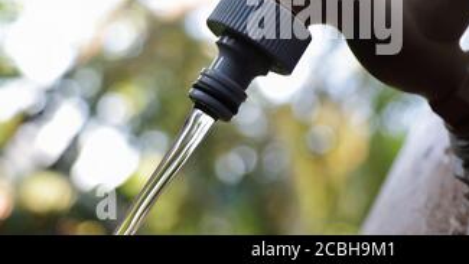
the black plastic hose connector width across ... 29 millimetres
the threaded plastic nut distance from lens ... 375 millimetres
